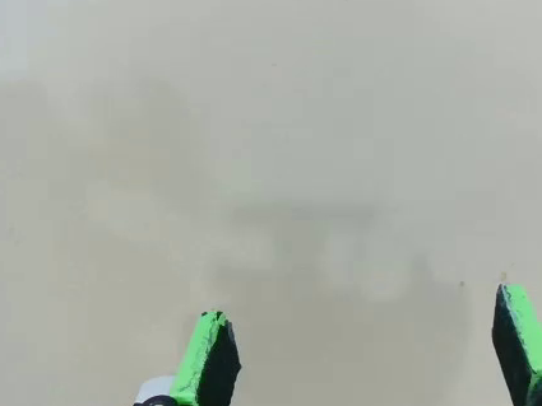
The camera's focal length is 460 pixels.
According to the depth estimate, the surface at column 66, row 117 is 280 mm from the camera.
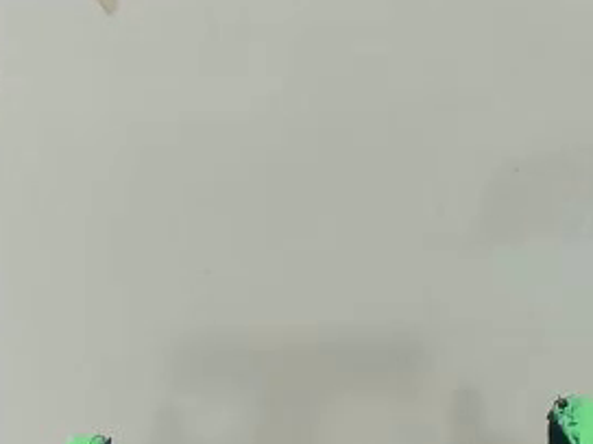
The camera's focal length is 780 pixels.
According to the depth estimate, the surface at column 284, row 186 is 259 mm from the camera.
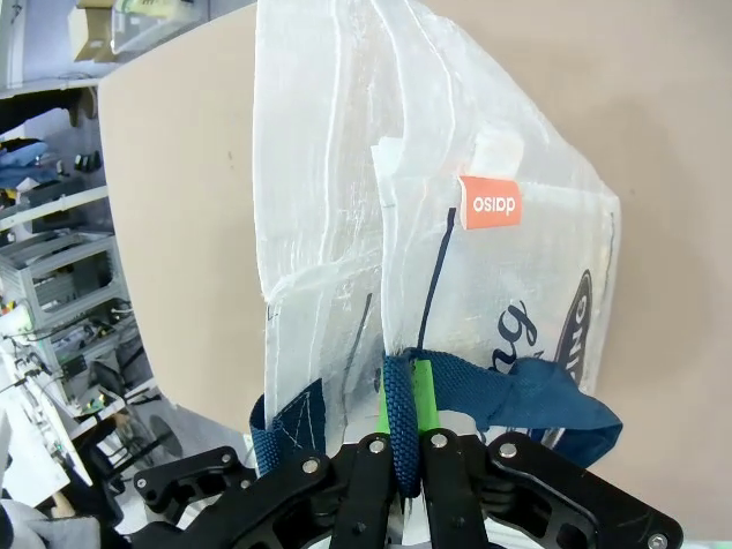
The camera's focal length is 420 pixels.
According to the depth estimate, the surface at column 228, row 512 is 77 mm from the camera.
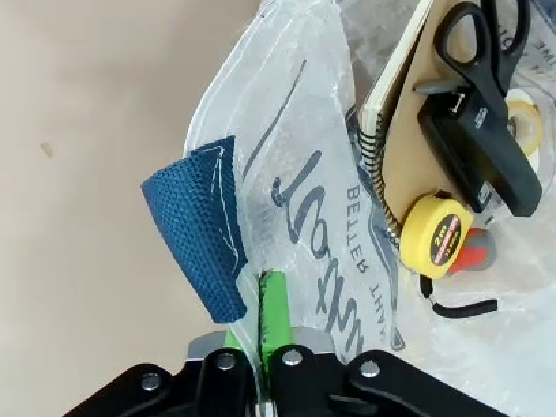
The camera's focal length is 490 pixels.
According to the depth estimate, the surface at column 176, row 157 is 355 mm from the camera.
